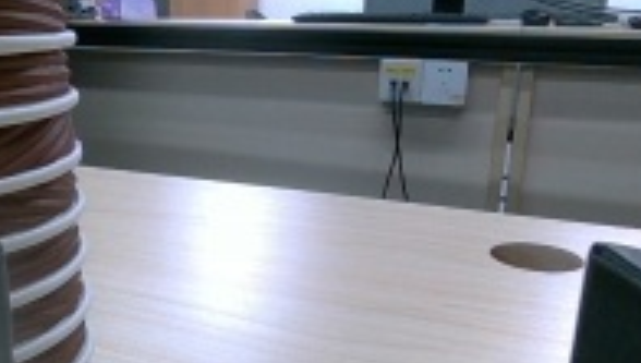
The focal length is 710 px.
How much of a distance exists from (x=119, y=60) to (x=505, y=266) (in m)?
1.419

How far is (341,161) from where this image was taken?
5.048ft

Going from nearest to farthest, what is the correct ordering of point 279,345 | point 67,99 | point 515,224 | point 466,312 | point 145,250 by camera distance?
point 67,99 → point 279,345 → point 466,312 → point 145,250 → point 515,224

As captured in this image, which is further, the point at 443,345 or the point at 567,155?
the point at 567,155

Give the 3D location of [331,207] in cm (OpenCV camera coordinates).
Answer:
(0.7, 1.9, 50.4)

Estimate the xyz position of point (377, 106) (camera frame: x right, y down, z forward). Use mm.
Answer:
(111, -150, 1485)

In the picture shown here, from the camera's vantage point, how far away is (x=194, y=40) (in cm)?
151.4

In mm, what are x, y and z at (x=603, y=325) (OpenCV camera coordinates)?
(39, 20, 103)

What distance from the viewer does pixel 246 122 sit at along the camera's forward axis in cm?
158.8

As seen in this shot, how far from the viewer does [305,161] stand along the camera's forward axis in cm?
156.7

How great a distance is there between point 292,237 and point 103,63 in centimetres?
137.0

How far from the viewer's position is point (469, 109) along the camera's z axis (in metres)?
1.431

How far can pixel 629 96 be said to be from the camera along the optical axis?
1328mm

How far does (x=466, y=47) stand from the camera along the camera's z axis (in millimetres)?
1355

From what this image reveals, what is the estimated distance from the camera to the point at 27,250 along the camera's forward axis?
0.156 meters

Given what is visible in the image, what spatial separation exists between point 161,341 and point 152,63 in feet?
4.641

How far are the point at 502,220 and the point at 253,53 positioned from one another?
1113mm

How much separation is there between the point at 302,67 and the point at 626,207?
674 mm

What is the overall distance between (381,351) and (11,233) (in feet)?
0.591

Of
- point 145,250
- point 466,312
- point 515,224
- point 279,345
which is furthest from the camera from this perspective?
point 515,224

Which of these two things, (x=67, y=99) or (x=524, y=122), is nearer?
(x=67, y=99)

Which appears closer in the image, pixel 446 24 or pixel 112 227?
pixel 112 227

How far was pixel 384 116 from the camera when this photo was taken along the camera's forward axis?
1485 mm
